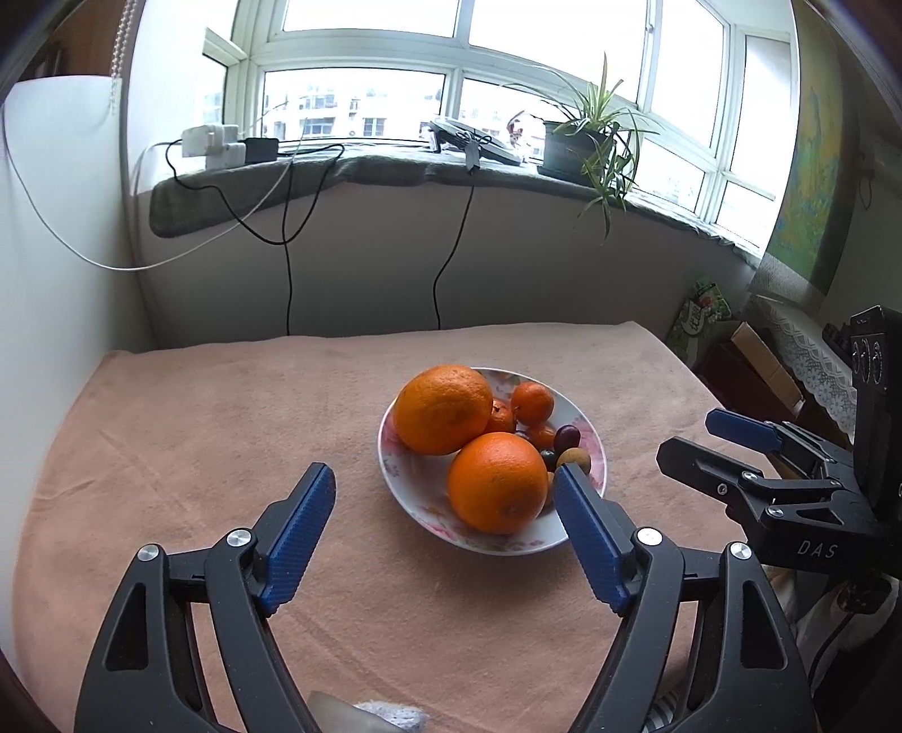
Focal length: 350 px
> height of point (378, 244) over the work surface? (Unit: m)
roughly 0.066 m
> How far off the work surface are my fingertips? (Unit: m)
roughly 0.112 m
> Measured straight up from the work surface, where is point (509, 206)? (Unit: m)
roughly 0.134 m
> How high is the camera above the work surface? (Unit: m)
roughly 0.220 m
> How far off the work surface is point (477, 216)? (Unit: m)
roughly 0.112 m
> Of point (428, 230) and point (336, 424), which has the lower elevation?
point (336, 424)
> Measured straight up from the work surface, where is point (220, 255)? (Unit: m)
roughly 0.069 m
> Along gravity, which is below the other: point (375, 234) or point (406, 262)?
point (406, 262)
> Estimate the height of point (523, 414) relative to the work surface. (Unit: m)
roughly 0.032 m
